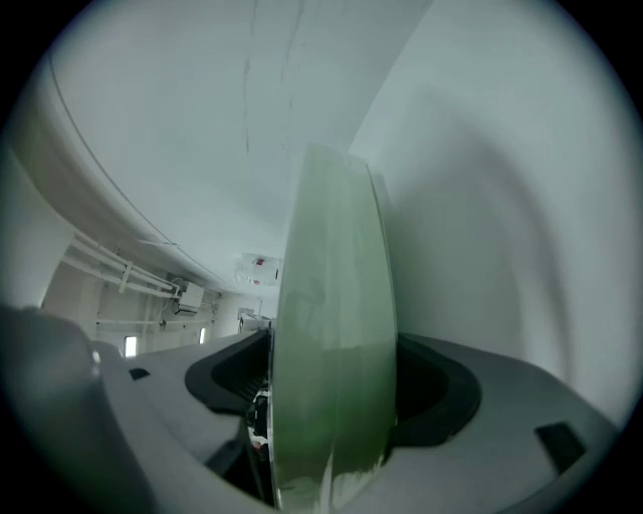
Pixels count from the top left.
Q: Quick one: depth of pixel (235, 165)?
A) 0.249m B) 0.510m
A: B) 0.510m
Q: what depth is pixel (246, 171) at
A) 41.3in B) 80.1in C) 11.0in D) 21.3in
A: D) 21.3in
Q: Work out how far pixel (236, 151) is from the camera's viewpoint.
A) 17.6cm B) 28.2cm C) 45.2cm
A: C) 45.2cm
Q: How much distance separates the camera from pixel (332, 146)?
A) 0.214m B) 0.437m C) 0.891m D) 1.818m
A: B) 0.437m
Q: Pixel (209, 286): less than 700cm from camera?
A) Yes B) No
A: A) Yes
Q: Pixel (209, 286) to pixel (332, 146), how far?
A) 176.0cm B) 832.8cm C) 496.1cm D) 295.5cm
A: C) 496.1cm
